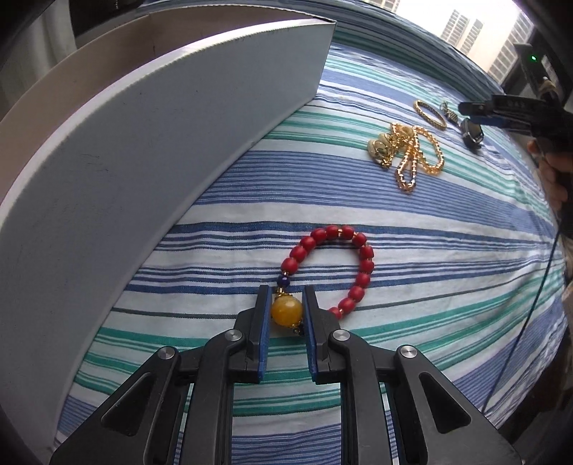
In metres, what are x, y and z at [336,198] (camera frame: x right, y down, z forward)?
(0.039, -0.030, 0.164)

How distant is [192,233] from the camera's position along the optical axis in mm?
136

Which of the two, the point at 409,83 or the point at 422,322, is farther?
the point at 409,83

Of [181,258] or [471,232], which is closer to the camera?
[181,258]

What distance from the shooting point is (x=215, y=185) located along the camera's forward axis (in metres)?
0.153

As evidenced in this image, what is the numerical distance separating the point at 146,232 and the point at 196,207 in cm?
4.1

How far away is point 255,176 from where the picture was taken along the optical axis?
0.526ft

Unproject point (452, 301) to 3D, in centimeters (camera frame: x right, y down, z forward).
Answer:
(14.3, 5.4, 14.3)

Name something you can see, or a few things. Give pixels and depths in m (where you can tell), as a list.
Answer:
- gold chain [412,154]
- red bead bracelet [349,263]
- open white cardboard box [143,161]: 0.082 m
- striped cloth [430,322]: 0.133 m

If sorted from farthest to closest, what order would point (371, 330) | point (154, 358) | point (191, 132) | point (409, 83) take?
point (409, 83) → point (371, 330) → point (191, 132) → point (154, 358)

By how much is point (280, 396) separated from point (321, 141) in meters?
0.202

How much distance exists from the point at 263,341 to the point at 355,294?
0.074 m

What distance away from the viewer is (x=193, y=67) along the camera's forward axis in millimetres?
69

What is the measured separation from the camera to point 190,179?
0.126 meters

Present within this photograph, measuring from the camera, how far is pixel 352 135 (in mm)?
199

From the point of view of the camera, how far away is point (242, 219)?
0.145 m

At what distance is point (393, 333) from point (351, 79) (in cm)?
33.4

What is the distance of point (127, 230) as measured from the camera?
0.095 meters
